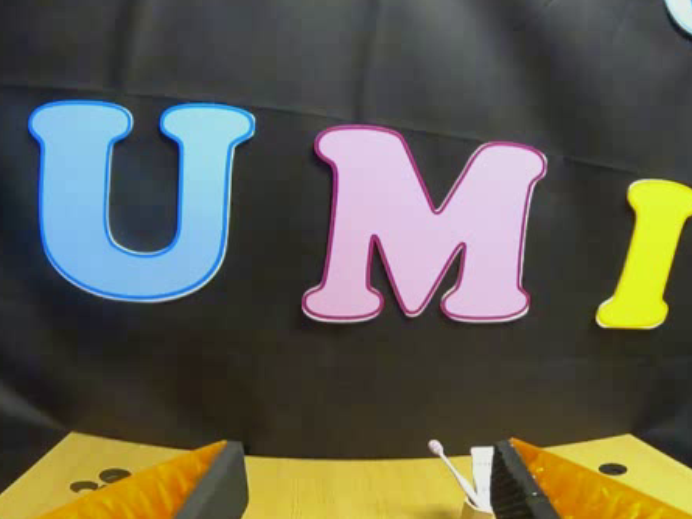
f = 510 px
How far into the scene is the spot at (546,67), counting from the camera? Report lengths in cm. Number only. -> 58
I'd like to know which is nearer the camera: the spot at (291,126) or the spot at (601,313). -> spot at (291,126)
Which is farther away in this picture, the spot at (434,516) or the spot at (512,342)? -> spot at (512,342)
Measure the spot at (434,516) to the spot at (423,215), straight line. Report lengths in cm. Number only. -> 42
